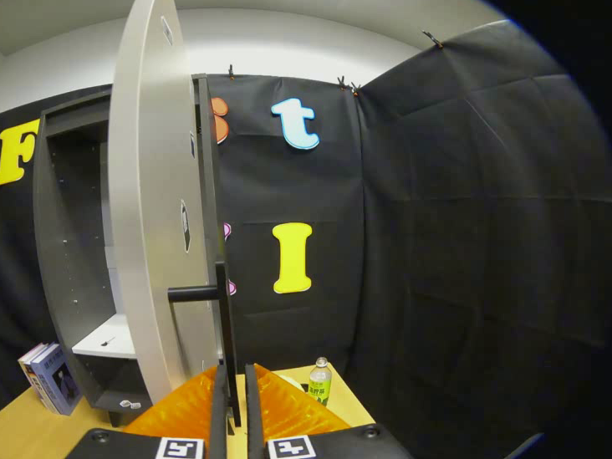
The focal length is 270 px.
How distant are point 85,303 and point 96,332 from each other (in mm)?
92

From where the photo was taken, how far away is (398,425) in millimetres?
870

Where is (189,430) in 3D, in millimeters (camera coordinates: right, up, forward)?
(-35, -81, 65)

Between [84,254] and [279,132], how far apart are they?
84.2cm

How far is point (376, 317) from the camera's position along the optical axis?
3.600ft

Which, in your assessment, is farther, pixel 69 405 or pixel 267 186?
pixel 267 186

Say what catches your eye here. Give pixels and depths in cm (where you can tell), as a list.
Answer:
- table (22, 440)
- bottle (318, 380): 60.9 cm

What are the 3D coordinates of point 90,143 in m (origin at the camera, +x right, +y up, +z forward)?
(-0.584, 0.307, 0.568)

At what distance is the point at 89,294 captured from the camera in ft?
1.640

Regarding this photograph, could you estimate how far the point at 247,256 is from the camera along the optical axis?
980mm

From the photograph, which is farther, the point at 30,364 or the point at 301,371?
the point at 301,371

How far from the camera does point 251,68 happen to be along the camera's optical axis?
3.284 feet

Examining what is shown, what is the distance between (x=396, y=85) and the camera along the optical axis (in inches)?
35.03

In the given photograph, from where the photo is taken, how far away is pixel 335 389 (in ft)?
2.309

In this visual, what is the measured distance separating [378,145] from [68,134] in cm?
106.1

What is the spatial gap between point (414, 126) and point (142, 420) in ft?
3.515

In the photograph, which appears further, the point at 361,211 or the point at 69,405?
the point at 361,211

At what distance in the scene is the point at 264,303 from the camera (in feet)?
3.287
